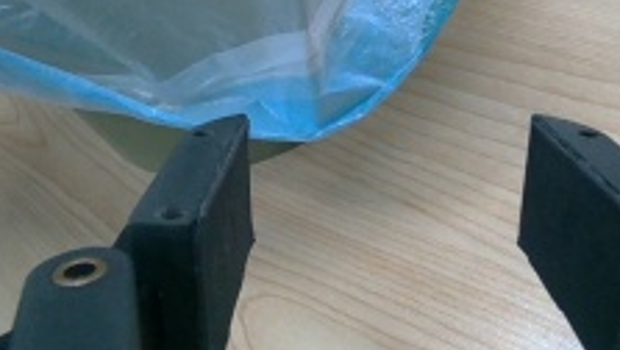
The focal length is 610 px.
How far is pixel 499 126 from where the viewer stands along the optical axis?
0.687ft

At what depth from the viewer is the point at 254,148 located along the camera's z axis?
0.781ft

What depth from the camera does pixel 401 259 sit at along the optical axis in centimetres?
18.8

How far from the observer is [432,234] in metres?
0.191

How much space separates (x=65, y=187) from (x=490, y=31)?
20.0 centimetres

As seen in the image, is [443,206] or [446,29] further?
[446,29]

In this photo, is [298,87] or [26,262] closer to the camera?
[298,87]

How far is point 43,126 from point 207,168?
0.887 ft

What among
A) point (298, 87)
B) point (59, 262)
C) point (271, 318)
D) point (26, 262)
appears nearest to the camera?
point (59, 262)

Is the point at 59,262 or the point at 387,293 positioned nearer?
the point at 59,262

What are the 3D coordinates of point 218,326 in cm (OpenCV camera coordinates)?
(-1.2, 2.0, 8.4)

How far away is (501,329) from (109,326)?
12.6 cm

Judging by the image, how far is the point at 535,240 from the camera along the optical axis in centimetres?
10.0

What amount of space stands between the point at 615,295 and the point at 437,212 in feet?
0.397

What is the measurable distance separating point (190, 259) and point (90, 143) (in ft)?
0.792

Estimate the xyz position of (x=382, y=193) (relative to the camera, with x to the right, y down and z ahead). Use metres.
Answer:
(0.025, 0.006, 0.209)

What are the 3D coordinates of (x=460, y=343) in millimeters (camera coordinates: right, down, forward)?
(40, 45, 164)

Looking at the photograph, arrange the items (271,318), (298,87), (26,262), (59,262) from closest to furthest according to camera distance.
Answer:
(59,262) → (298,87) → (271,318) → (26,262)

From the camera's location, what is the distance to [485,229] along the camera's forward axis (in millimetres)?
184

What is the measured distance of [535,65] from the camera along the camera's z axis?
223 mm

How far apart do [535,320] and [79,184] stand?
0.202 meters

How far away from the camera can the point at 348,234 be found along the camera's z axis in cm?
20.3

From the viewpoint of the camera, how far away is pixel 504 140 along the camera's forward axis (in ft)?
0.669
